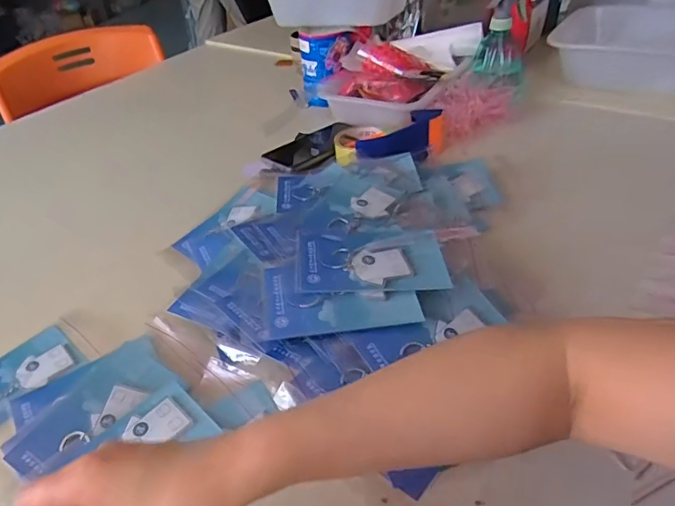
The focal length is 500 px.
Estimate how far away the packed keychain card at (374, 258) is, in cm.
48.3
